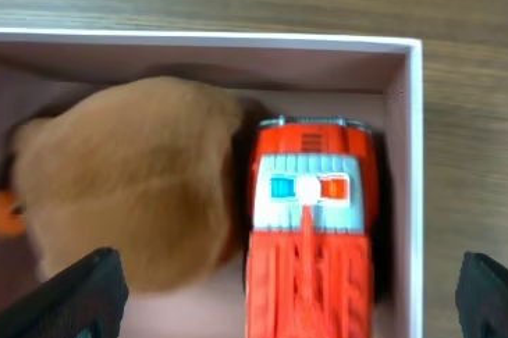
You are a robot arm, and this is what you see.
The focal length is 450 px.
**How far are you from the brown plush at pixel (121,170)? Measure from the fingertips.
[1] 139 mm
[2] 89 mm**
2

